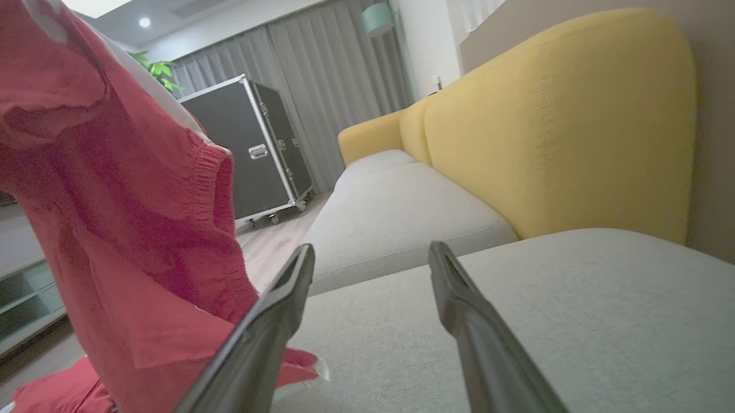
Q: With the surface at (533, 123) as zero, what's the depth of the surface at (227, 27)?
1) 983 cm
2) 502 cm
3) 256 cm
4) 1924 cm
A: 3
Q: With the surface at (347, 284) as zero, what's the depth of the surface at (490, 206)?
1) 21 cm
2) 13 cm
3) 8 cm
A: 2
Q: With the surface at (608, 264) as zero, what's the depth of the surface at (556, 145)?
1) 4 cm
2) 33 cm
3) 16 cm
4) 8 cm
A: 3
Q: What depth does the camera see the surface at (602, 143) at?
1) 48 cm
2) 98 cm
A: 1
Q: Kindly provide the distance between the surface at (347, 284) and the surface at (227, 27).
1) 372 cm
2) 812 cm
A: 1
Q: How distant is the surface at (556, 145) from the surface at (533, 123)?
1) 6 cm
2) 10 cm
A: 1
